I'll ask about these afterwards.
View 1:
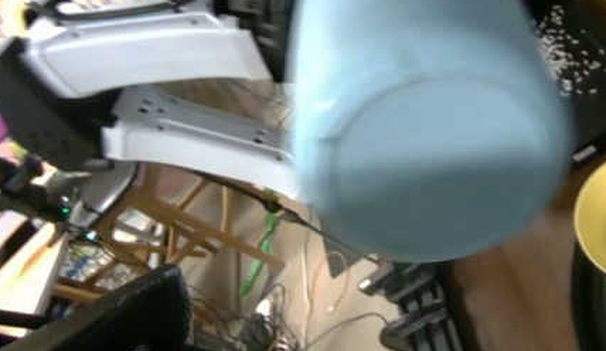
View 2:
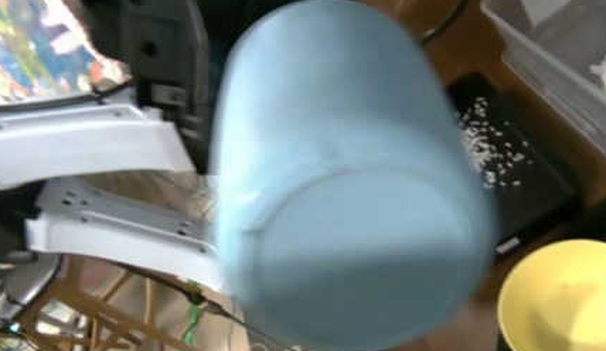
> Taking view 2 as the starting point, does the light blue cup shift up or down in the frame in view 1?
up
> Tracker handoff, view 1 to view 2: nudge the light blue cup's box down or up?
down
